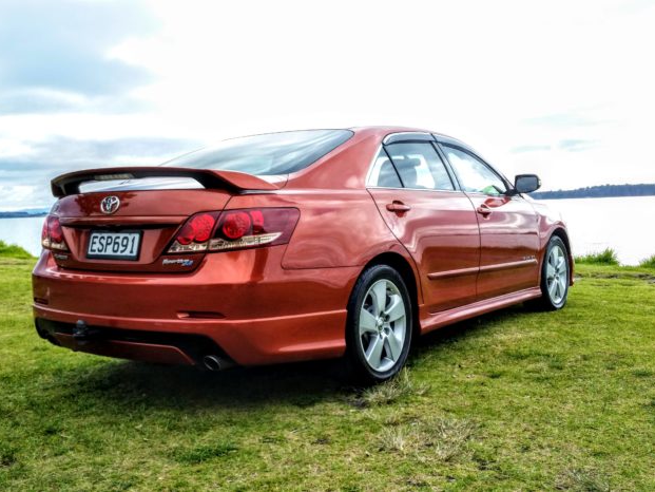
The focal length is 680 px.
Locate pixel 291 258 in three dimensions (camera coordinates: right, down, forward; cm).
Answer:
(-17, 6, 324)

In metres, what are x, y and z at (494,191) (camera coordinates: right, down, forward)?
(1.35, -0.44, 5.56)

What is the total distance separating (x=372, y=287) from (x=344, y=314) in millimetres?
296

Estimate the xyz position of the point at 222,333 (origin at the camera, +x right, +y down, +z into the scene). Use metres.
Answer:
(-0.48, 0.39, 3.08)

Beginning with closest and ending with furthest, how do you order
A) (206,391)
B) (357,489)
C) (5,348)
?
(357,489) → (206,391) → (5,348)

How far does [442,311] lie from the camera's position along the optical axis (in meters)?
4.46

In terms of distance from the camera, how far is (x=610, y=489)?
7.80 ft

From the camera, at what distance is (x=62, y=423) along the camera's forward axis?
3.24m

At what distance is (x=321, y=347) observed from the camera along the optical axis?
3.40 meters

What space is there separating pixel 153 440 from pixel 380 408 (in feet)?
3.58

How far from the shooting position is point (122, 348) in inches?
129

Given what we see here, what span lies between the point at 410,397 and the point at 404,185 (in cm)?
138

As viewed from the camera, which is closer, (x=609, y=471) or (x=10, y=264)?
(x=609, y=471)

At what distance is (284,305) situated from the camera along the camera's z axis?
10.6ft

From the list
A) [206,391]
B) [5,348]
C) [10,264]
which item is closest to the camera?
[206,391]

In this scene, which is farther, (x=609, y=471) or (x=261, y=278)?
(x=261, y=278)

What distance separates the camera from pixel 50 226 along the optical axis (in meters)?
3.72

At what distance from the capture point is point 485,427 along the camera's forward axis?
9.98ft

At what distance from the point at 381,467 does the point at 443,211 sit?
2.22 metres

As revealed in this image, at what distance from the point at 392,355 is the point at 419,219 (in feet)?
2.83

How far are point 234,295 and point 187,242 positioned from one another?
33 centimetres

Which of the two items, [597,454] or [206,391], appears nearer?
[597,454]

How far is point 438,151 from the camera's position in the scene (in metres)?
4.96
